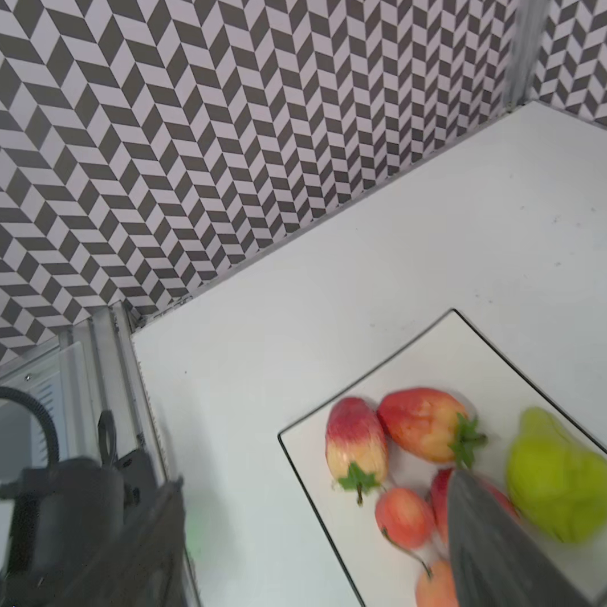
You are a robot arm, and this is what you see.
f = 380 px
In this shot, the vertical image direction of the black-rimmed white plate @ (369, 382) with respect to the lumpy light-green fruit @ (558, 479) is up.
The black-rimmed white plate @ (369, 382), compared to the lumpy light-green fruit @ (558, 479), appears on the left side in the image.
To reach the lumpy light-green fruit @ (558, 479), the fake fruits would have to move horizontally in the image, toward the right.
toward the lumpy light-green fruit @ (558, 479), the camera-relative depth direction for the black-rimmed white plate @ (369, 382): closer
